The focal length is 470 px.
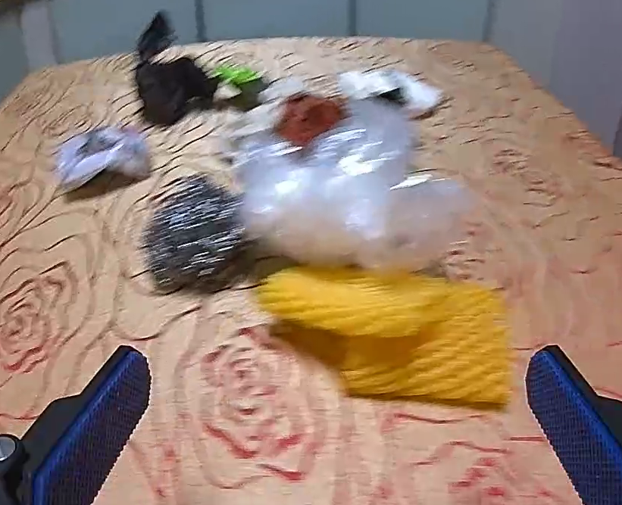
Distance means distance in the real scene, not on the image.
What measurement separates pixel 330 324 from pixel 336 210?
4.8cm

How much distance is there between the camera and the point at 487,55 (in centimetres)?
52.8

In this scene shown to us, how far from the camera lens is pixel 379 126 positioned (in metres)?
0.201

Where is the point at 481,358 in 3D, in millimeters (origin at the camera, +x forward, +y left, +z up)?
(191, -74, -47)

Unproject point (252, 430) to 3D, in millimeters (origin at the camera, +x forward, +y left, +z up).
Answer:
(191, 26, -77)

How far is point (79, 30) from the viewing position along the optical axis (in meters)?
0.904

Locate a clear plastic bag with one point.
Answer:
[351, 194]

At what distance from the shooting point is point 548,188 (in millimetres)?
317

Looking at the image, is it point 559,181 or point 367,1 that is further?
point 367,1

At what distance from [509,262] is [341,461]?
0.157m

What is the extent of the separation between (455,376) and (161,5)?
102.5cm

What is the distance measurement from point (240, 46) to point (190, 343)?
43.3 centimetres

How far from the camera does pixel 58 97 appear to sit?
1.506 ft

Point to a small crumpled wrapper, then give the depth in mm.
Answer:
(101, 156), 303 mm

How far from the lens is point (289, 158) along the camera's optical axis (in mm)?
211

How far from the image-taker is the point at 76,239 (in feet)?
0.926

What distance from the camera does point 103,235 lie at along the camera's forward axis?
286 millimetres

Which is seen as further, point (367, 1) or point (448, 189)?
point (367, 1)

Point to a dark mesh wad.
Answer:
(196, 239)

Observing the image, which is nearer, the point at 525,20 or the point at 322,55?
the point at 322,55
